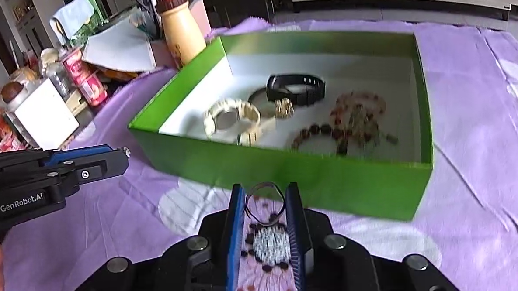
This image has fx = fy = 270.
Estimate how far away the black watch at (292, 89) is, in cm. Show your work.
Physical size ≈ 7.1 cm
Edges: (266, 89), (325, 89)
Size in pixels = 325 − 266 = 59 px
Depth = focal length × physical size ÷ size in pixels = 270 × 7.1 ÷ 59 = 32.5 cm
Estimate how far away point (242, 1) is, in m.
1.706
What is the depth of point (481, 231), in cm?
15.8
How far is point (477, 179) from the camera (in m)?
0.194
